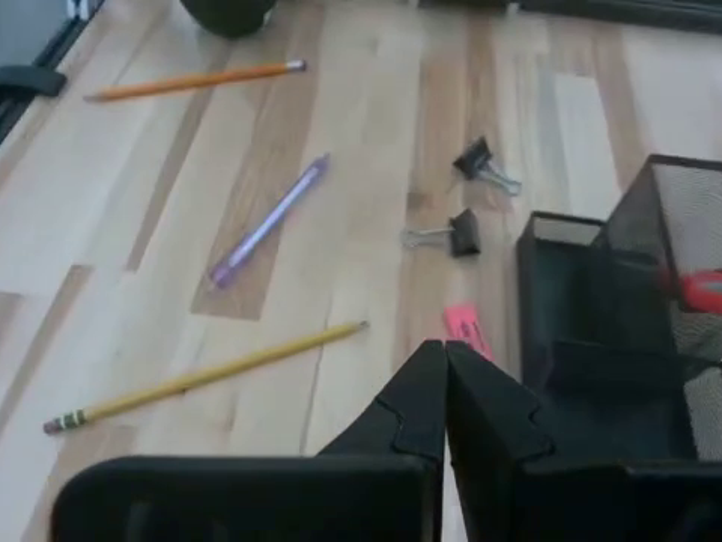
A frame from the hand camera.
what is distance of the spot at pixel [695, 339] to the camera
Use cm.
I'd say 24.1 cm.
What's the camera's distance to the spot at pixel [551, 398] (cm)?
Close to 29.3 cm.
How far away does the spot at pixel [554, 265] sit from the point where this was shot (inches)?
Its depth is about 13.7 in.
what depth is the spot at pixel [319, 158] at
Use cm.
That's 39.9 cm.
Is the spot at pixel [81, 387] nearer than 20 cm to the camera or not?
nope
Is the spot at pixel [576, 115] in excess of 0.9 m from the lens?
nope
